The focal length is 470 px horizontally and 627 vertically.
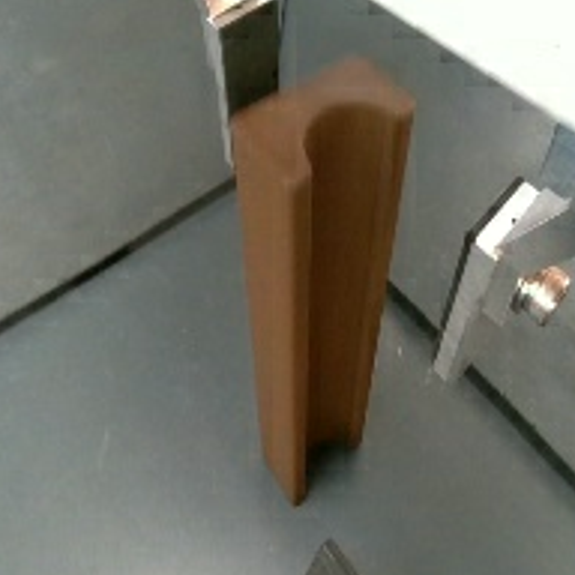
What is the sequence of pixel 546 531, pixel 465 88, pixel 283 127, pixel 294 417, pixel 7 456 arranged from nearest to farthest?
pixel 283 127
pixel 294 417
pixel 546 531
pixel 7 456
pixel 465 88

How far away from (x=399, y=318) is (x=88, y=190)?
20.7 cm

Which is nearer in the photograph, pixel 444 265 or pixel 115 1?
pixel 444 265

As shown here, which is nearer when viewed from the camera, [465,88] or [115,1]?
[465,88]

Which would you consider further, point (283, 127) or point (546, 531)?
point (546, 531)

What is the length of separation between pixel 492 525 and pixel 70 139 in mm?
297

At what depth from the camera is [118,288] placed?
30.8 cm

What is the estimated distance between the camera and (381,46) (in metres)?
0.319

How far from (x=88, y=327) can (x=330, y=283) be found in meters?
0.179

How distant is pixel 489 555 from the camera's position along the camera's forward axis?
0.703ft

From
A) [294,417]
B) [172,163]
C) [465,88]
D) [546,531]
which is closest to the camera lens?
[294,417]

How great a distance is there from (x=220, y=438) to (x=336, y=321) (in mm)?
95

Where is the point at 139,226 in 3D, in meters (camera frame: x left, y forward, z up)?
(0.099, 0.322, 0.030)

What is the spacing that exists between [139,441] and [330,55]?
0.774 feet

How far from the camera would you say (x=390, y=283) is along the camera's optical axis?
30.5cm

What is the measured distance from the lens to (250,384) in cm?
26.8

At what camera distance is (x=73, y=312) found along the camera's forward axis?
0.978 ft

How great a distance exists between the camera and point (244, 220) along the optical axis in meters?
0.150

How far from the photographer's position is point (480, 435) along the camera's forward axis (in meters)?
0.247

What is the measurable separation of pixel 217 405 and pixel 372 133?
0.160 metres

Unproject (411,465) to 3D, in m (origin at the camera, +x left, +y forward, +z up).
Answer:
(-0.065, 0.239, -0.070)

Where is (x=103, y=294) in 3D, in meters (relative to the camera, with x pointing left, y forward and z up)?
(0.117, 0.306, -0.004)

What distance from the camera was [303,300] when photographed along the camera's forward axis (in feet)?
0.480
